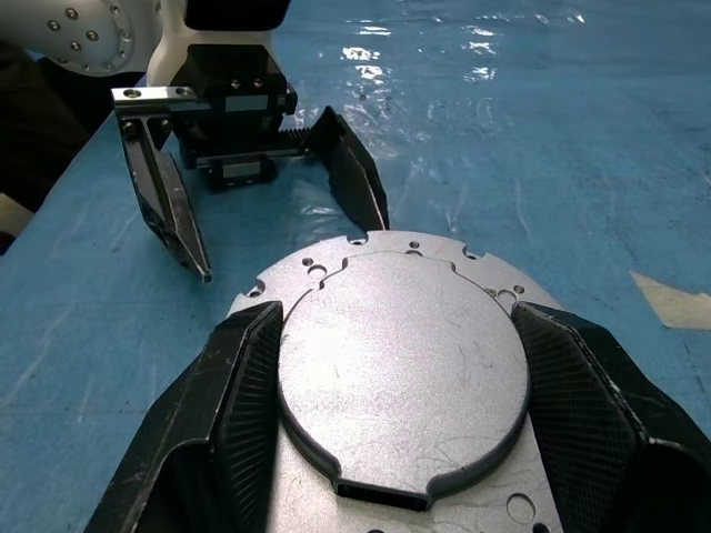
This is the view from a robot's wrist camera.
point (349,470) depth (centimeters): 7
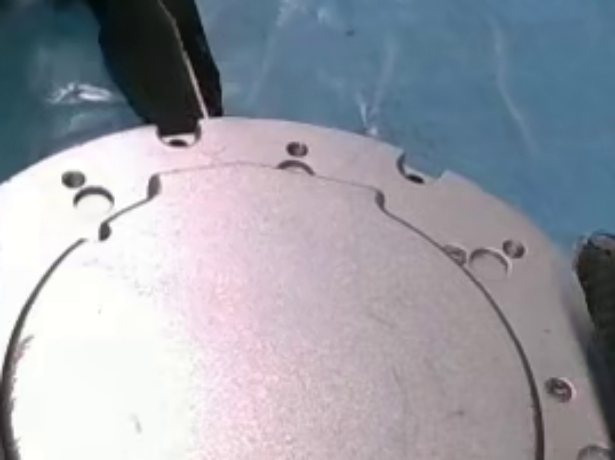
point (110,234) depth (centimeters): 10
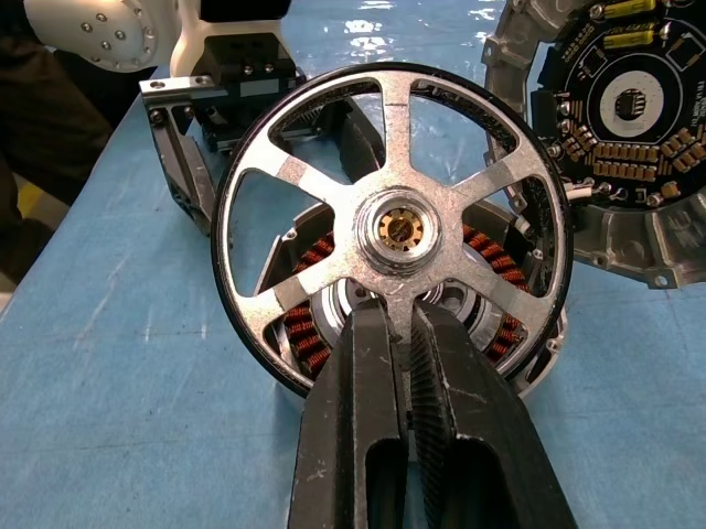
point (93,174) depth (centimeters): 27
